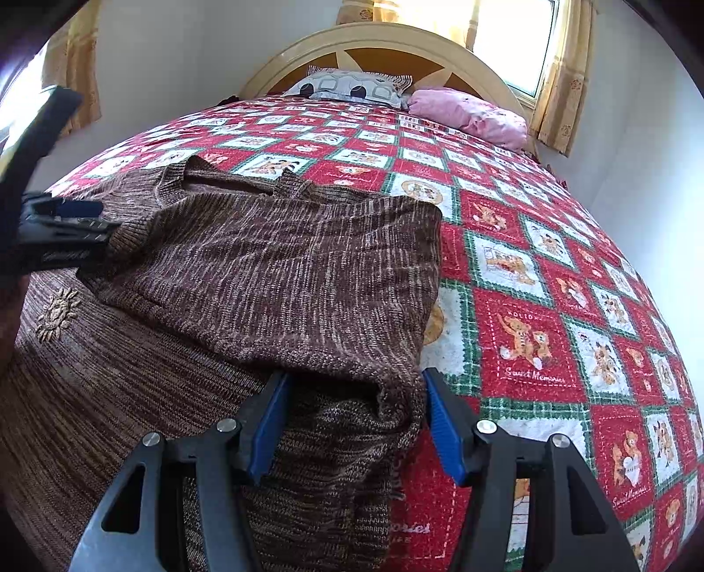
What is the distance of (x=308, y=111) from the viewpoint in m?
0.658

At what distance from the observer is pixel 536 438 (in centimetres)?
10.2

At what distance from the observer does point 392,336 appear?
0.407 feet

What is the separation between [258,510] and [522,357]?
0.532ft

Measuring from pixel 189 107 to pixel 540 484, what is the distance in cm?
230.2

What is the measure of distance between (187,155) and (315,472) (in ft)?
1.398

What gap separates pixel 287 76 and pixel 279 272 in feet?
5.691

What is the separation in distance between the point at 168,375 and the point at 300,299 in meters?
0.078

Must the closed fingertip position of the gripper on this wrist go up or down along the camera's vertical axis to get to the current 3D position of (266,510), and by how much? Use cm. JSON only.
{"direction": "down", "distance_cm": 3.2}

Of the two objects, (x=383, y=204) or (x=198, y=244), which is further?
(x=383, y=204)

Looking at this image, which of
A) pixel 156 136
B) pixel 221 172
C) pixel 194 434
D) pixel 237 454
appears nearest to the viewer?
pixel 237 454

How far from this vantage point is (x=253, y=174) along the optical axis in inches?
10.66

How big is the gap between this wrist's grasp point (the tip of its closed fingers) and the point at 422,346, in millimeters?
36

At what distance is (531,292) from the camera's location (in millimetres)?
199

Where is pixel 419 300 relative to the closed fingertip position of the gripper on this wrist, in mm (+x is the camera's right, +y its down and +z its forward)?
(34, -38, 16)

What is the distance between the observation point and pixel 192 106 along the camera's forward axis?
4.353 ft

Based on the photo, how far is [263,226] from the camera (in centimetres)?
18.5

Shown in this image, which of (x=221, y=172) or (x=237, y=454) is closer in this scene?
(x=237, y=454)

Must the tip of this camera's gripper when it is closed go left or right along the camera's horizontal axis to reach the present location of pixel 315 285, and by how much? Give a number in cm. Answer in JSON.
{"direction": "left", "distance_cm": 2.3}

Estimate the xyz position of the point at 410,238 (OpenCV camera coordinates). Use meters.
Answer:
(0.038, -0.044, 0.179)

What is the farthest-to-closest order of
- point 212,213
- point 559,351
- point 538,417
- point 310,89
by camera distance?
point 310,89 → point 212,213 → point 559,351 → point 538,417

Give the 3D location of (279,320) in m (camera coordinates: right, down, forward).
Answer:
(-0.037, 0.009, 0.127)

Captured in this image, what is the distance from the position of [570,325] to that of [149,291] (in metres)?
0.310

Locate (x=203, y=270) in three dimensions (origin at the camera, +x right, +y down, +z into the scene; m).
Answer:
(-0.092, -0.019, 0.145)

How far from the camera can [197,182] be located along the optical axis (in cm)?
24.1

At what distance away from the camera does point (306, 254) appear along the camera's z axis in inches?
6.54

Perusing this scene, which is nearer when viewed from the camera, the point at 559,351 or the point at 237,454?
the point at 237,454
